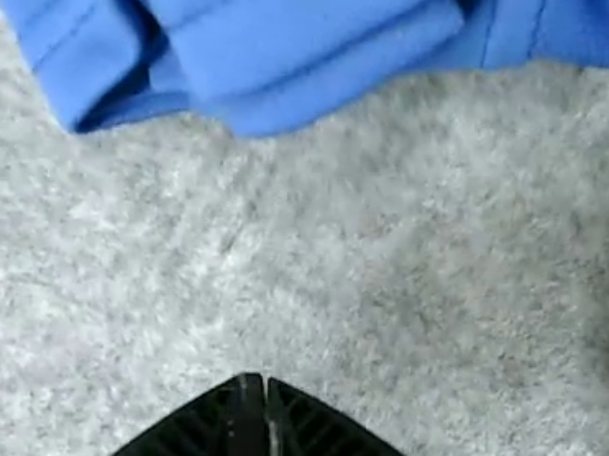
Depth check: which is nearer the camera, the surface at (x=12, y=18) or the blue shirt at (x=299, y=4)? The blue shirt at (x=299, y=4).
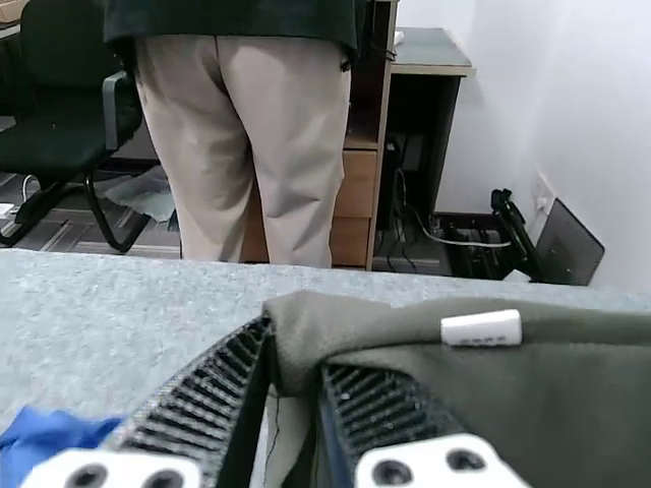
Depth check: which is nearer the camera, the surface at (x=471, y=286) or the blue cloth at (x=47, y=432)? The blue cloth at (x=47, y=432).
